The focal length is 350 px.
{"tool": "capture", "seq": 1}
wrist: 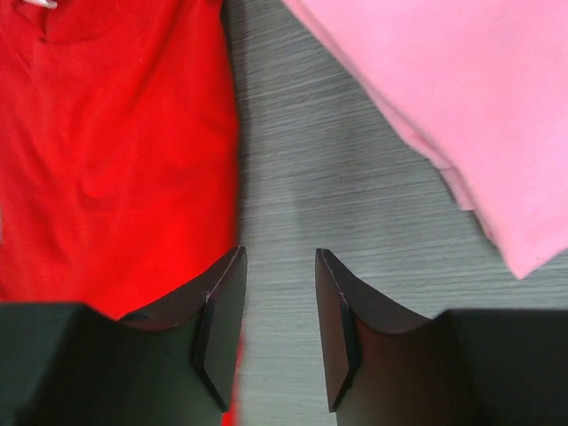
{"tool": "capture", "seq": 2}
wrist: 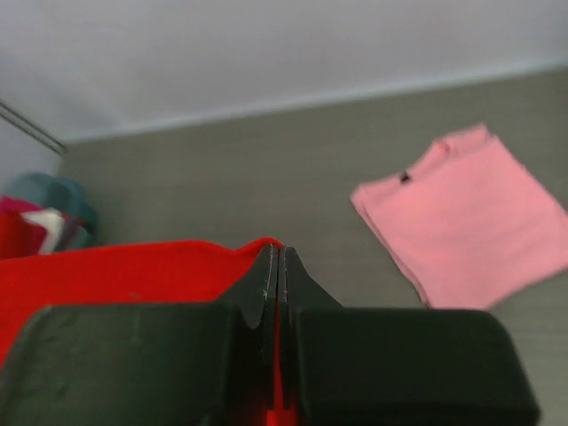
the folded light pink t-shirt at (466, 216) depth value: 19.1 inches
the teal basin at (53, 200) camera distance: 27.8 inches
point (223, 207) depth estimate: 25.3 inches
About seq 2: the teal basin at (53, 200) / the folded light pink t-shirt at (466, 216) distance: 30.0 inches
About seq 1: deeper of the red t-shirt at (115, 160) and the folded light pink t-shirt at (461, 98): The red t-shirt
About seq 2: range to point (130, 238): 26.8 inches
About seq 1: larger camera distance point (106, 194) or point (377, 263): Point (106, 194)
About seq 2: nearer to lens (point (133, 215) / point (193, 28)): Point (193, 28)
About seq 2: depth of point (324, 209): 22.7 inches
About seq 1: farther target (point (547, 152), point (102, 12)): Point (102, 12)
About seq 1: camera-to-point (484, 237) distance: 7.3 inches
